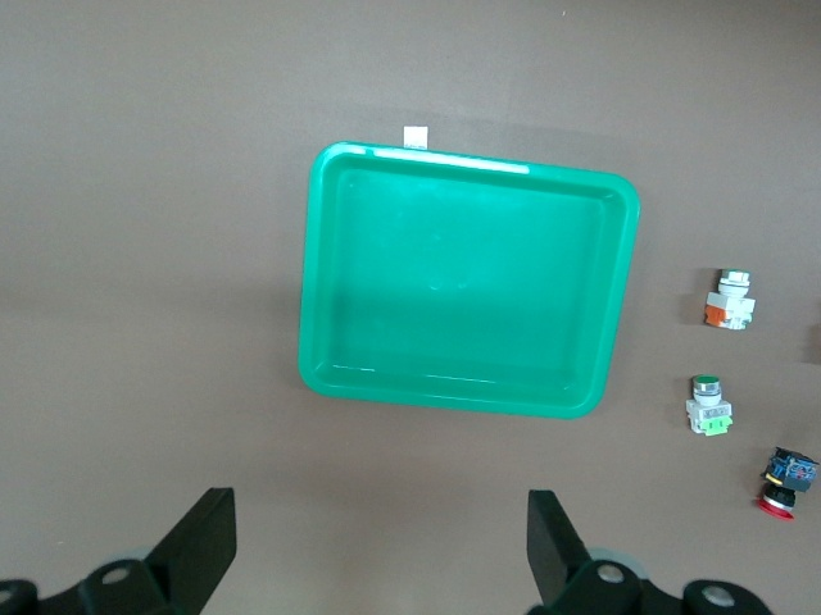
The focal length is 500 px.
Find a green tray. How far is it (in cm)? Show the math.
Location: (466, 278)
Opposite edges: (304, 265), (621, 298)
Span in the image = √((621 - 304)² + (298 - 265)²) = 319 px
Real span ≈ 32.9 cm
Distance = focal length · real span / span in the image = 500 · 32.9 / 319 = 51.6 cm
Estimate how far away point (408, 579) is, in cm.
62.1
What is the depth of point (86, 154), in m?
0.502
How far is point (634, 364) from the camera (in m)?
0.566
